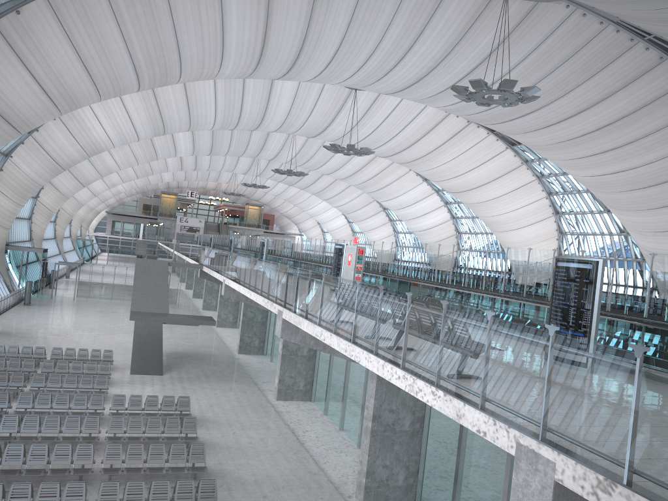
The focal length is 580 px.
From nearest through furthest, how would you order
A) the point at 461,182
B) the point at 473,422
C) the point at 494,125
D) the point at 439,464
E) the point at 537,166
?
the point at 473,422
the point at 439,464
the point at 494,125
the point at 537,166
the point at 461,182

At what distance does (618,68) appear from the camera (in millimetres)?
31155

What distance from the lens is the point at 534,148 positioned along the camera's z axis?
41938 millimetres

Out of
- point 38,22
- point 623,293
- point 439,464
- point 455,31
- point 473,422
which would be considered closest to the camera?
point 473,422

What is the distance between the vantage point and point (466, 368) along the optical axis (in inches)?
255

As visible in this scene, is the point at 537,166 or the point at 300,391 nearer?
the point at 300,391

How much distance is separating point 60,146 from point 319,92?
1967cm

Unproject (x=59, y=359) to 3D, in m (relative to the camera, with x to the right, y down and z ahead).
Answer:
(-12.48, 4.93, 26.25)

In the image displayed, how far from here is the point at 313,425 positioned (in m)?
21.9

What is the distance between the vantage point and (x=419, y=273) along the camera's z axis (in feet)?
69.3

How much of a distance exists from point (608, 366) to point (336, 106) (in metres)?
44.0

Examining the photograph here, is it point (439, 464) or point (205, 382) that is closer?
point (439, 464)

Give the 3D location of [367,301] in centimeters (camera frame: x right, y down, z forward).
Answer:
(54, 82, 936)

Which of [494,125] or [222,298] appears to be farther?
[222,298]

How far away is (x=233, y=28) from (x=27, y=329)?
21196mm

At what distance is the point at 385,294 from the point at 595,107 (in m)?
30.4

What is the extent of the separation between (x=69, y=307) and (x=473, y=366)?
4438cm

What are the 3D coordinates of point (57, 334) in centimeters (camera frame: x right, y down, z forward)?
(-1594, 487, 3338)

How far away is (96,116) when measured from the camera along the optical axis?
41673 mm

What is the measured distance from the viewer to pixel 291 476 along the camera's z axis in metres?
16.5

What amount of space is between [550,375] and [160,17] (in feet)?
81.3

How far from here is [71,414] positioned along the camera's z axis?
729 inches

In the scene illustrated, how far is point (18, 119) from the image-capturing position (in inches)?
1061
